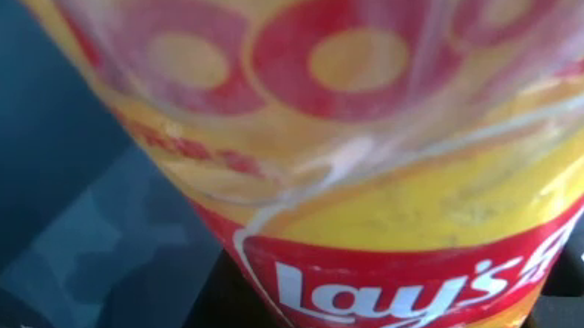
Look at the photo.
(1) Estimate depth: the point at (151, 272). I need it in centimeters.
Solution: It's roughly 25.1 centimetres from the lens.
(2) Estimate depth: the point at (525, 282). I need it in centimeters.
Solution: It's roughly 5.7 centimetres from the lens.
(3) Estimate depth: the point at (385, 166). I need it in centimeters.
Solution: It's roughly 4.4 centimetres from the lens.
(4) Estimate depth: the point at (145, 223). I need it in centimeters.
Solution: It's roughly 26.1 centimetres from the lens.
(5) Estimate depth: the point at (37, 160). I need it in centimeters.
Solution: It's roughly 27.6 centimetres from the lens.
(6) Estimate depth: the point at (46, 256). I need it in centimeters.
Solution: It's roughly 25.4 centimetres from the lens.
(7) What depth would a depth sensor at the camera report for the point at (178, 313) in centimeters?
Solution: About 24.3 centimetres.
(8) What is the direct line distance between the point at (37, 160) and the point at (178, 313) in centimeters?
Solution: Around 11.5 centimetres, point to point.
